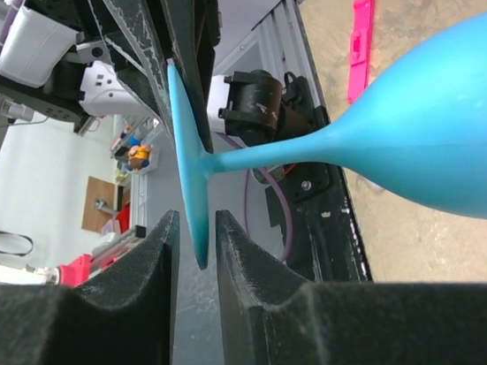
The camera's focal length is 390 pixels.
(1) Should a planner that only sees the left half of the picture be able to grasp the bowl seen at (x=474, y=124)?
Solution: no
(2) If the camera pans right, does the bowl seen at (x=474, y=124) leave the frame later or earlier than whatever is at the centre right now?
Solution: later
